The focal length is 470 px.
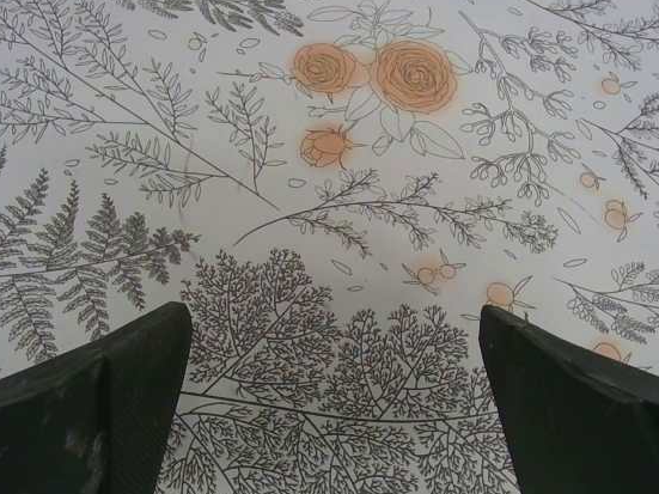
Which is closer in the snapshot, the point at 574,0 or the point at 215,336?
the point at 215,336

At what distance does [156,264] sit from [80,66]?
9.4 cm

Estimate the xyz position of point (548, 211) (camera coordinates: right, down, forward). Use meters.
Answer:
(0.093, -0.015, 0.199)

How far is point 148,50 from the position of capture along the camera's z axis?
20.1cm

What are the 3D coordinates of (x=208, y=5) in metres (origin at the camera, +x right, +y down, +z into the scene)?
(-0.055, -0.109, 0.212)

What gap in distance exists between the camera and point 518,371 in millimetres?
116

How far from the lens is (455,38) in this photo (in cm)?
22.2

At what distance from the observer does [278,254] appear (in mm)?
180

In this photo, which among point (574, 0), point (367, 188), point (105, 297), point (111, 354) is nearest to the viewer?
point (111, 354)

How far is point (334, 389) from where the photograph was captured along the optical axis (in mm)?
166

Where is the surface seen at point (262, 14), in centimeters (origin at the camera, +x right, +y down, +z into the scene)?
(-3.1, -10.6, 21.4)

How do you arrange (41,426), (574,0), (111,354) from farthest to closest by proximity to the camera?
(574,0) → (111,354) → (41,426)

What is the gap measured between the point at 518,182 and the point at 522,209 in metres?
0.013

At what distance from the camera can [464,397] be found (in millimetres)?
170

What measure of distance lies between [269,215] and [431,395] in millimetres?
91

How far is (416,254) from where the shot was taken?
0.186 meters

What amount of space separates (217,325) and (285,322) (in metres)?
0.025

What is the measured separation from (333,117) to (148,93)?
0.077 metres

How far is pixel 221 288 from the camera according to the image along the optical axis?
0.568ft

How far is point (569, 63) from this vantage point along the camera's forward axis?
0.226 m

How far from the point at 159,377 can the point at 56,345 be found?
6.3 cm

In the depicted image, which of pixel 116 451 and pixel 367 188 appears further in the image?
pixel 367 188

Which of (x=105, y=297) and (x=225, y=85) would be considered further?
(x=225, y=85)
